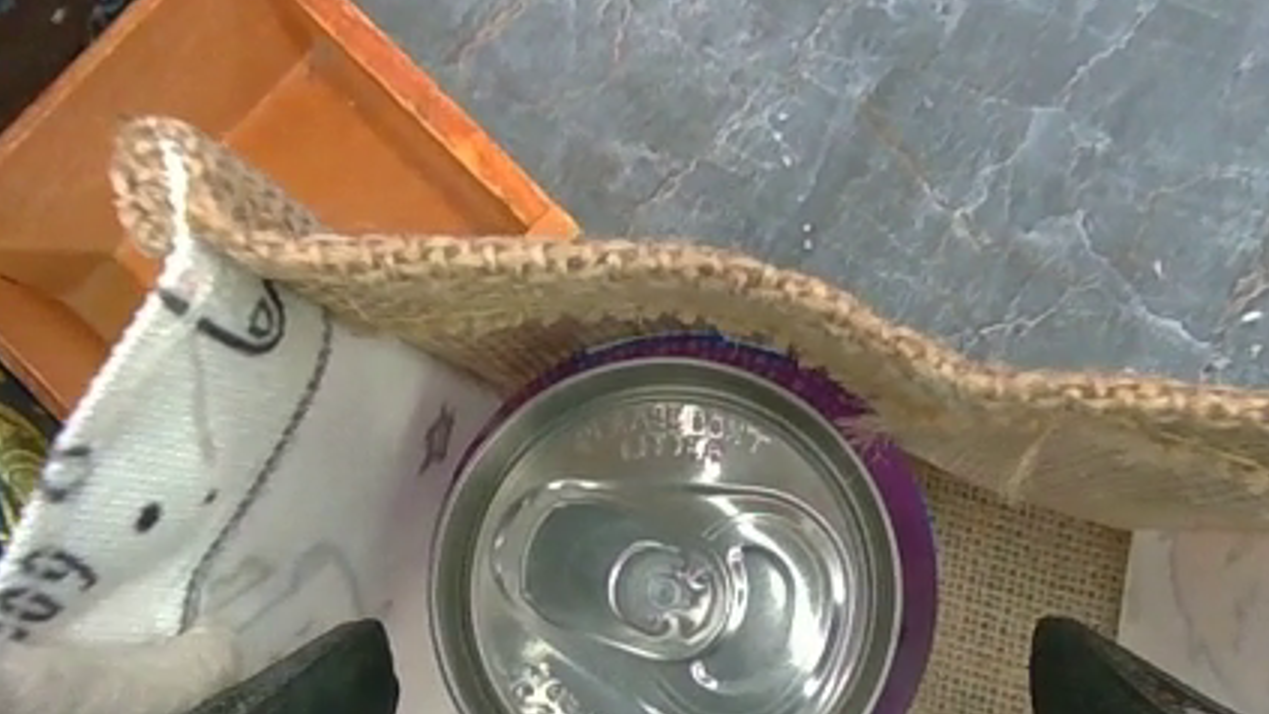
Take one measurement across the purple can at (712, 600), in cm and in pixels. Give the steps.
Real span ≈ 5.8 cm
Edges: (452, 496), (917, 682)
Span in the image = √((917 − 452)² + (682 − 496)²) = 501 px
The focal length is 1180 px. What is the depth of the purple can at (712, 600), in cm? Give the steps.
Depth = focal length × real span ÷ span in the image = 1180 × 5.8 ÷ 501 = 13.7 cm
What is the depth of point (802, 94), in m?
0.254
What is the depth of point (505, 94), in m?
0.257
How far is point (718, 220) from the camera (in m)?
0.253
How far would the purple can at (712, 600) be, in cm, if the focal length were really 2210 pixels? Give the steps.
Depth = focal length × real span ÷ span in the image = 2210 × 5.8 ÷ 501 = 25.6 cm
